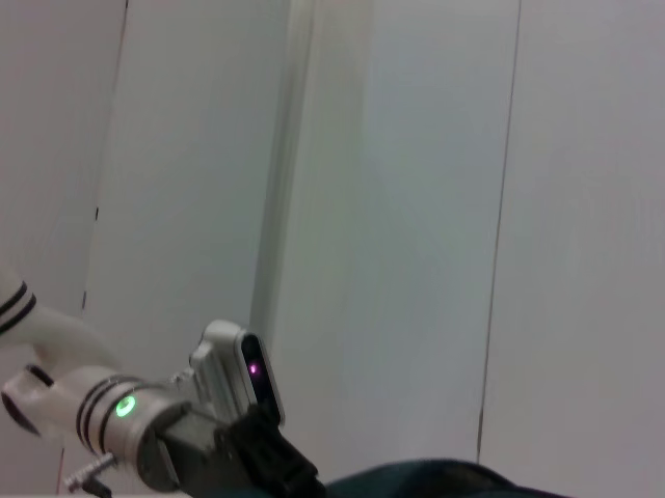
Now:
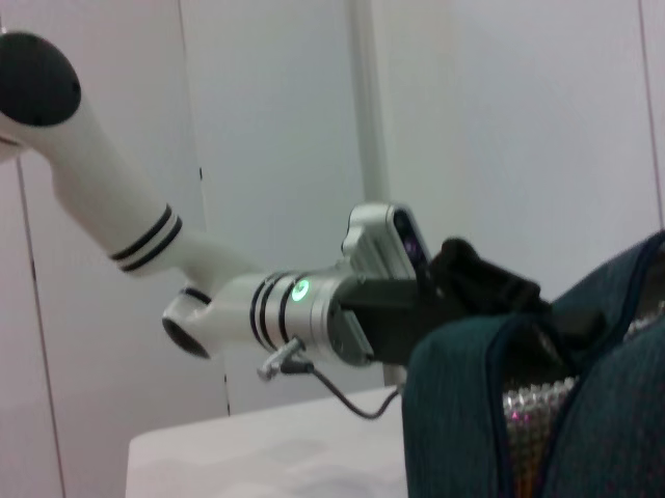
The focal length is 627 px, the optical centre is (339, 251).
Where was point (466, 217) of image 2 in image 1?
[339, 336]
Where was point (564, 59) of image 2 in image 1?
[441, 226]
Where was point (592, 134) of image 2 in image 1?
[450, 300]
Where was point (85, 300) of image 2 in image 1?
out of view
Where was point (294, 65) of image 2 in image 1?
[219, 146]
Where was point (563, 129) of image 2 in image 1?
[430, 286]
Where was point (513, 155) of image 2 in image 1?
[387, 294]
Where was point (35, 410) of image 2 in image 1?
out of view
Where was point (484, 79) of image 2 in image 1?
[378, 217]
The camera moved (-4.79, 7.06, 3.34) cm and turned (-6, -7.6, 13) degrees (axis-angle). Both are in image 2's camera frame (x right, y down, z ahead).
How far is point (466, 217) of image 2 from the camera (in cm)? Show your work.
Match in image 1: (339, 336)
Lens distortion: small
With the camera's turn undone = (339, 336) rotated by (6, 7.6, -13) degrees = (433, 259)
Shift in y = 259 - 217 = 42 px
Pixels from centre = 259 - 251 = 8 px
Depth = (focal length * move down - pixels from centre * move ahead) / shift = (627 * 7.06 - 8 * 3.34) / 42 = (4426.62 - 26.72) / 42 = 4399.9 / 42 = 104.8 cm
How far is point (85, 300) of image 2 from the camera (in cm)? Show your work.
Match in image 1: out of view, so can't triangulate
Estimated depth ≈ 143.6 cm
